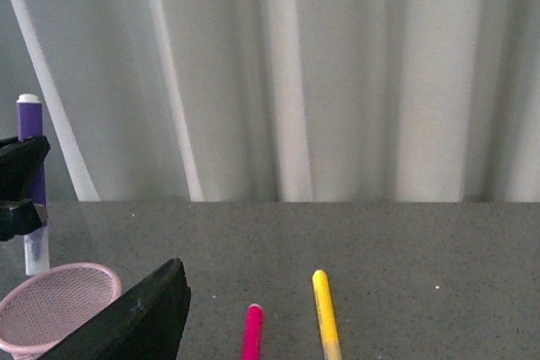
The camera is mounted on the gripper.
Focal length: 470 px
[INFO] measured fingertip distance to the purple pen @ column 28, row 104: 350 millimetres
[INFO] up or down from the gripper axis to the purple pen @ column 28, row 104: down
